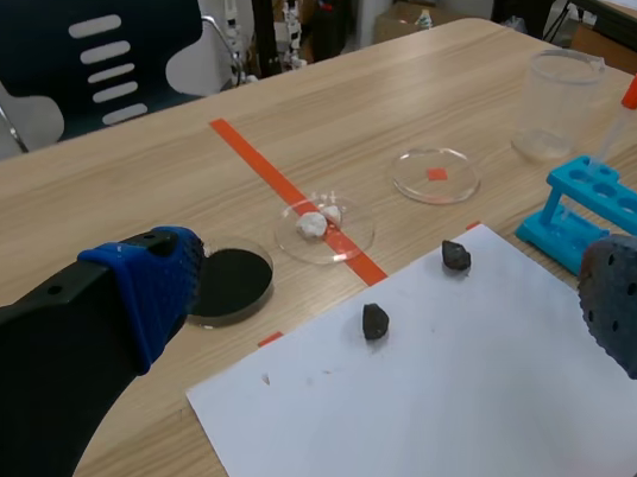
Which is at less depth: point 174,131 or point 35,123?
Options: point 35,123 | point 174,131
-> point 174,131
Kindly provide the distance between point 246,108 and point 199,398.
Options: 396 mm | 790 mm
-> 396 mm
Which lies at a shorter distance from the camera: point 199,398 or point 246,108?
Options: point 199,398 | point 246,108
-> point 199,398
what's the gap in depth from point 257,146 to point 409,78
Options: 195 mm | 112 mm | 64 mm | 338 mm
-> 112 mm
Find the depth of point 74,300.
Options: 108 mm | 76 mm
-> 76 mm
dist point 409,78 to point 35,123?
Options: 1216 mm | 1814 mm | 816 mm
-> 1216 mm
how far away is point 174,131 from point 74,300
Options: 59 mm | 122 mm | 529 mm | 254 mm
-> 529 mm
